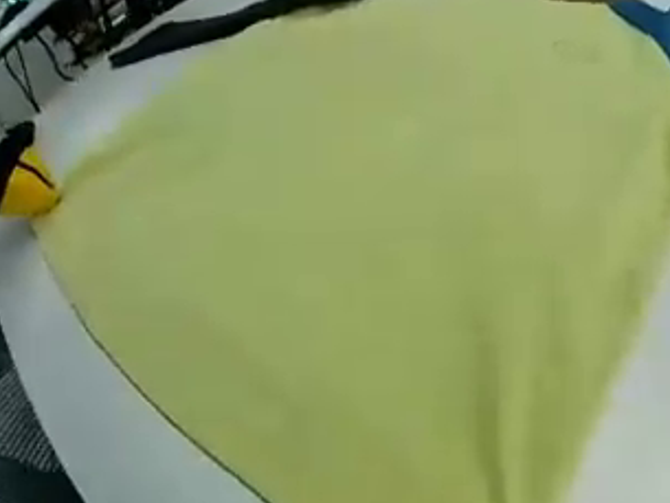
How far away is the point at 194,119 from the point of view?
0.29 metres

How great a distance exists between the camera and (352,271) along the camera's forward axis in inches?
6.87

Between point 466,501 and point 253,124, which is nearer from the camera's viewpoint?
point 466,501

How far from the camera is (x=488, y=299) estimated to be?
0.494ft

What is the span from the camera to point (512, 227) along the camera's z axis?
0.17 metres

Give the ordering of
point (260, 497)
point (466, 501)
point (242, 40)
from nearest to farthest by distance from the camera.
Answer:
point (466, 501) → point (260, 497) → point (242, 40)

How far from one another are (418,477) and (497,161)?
0.14 metres

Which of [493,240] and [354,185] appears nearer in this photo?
[493,240]

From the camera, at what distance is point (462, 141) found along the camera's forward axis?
20.7 cm

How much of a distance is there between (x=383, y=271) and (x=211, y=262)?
0.08 m

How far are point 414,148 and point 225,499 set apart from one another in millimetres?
164

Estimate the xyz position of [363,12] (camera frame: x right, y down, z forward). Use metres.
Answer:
(0.007, -0.196, 0.346)

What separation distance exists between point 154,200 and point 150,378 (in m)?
0.11

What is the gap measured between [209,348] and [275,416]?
42 millimetres

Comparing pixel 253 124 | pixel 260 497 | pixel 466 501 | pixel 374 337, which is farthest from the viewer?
pixel 253 124

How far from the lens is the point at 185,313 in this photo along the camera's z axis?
0.19 meters

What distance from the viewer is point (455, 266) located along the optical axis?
163 mm

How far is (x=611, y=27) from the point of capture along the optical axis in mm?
264

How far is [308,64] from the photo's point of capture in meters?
0.30

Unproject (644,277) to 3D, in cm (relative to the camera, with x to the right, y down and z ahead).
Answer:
(10.8, 0.6, 13.9)

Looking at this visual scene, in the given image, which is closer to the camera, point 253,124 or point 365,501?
point 365,501

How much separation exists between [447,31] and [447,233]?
187 millimetres

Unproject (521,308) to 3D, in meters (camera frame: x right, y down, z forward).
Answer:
(0.062, 0.018, 0.145)
